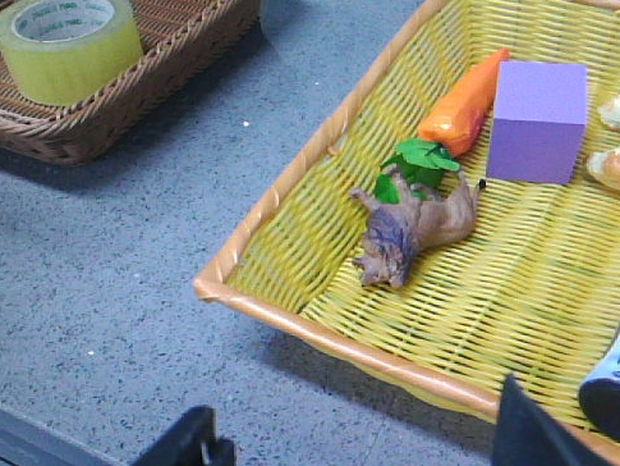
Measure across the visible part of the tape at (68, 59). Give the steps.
Real span ≈ 10.7 cm
Edges: (9, 69), (132, 11)
Apparent span = √((132 − 9)² + (69 − 11)²) = 136 px
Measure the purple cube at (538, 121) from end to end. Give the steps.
Real span ≈ 8.2 cm
Edges: (533, 181), (543, 64)
Apparent span = √((543 − 533)² + (181 − 64)²) = 117 px
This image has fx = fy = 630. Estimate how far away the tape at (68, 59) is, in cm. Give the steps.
Depth = focal length × real span ÷ apparent span = 630 × 10.7 ÷ 136 = 49.6 cm
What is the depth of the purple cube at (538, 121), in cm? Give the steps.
Depth = focal length × real span ÷ apparent span = 630 × 8.2 ÷ 117 = 44.2 cm
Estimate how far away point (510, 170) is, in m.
0.46
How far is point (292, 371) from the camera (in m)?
0.37
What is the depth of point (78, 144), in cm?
45.5
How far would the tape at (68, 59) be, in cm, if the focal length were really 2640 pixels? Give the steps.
Depth = focal length × real span ÷ apparent span = 2640 × 10.7 ÷ 136 = 207.7 cm
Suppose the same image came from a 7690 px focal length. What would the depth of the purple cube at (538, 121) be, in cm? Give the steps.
Depth = focal length × real span ÷ apparent span = 7690 × 8.2 ÷ 117 = 539.0 cm
